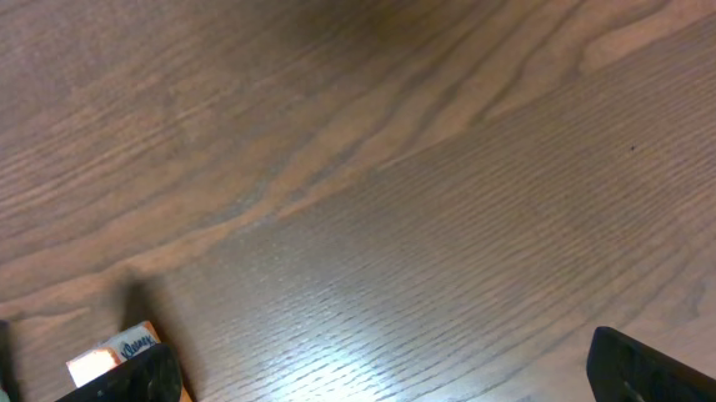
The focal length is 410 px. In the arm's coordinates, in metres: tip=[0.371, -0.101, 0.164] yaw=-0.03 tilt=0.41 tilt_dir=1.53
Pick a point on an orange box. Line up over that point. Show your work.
Orange box: at (90, 366)
Where the gripper would land: (374, 271)
Gap right in the image ≈ -0.161 m
Gap up in the image ≈ -0.049 m
Image right, in the arm's axes = (cos(yaw), sin(yaw)) = (cos(-0.03), sin(-0.03)) = (1.000, -0.030)
Image up, in the arm's axes = (-sin(yaw), cos(yaw)) = (0.030, 1.000)
Move = gap right × image right + gap up × image up = -0.161 × (1.000, -0.030) + (-0.049) × (0.030, 1.000) = (-0.162, -0.044) m
New position = tip + move = (0.371, -0.101) + (-0.162, -0.044) = (0.209, -0.145) m
Length of the move = √((-0.162)² + (-0.044)²) = 0.168 m
Lined up to begin with (within 0.02 m)? 0.168 ≥ 0.02, so no
